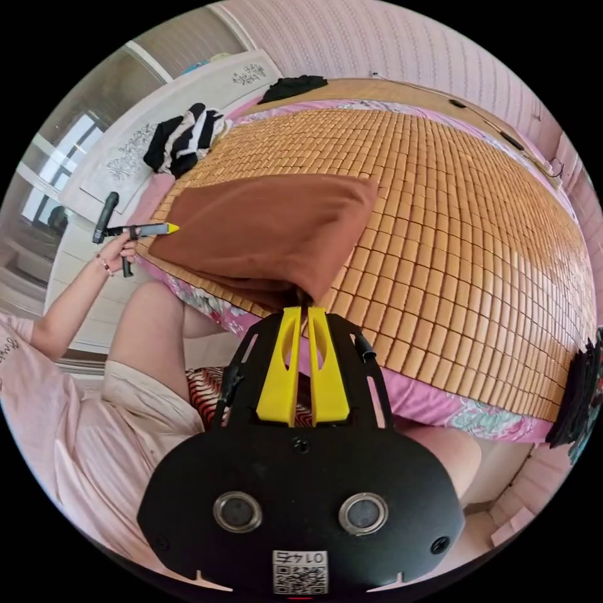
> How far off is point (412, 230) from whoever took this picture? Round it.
approximately 24 cm
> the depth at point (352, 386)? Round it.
approximately 7 cm
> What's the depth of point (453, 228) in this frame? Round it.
approximately 22 cm
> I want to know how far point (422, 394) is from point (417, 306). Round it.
approximately 13 cm
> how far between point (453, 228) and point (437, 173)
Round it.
approximately 16 cm
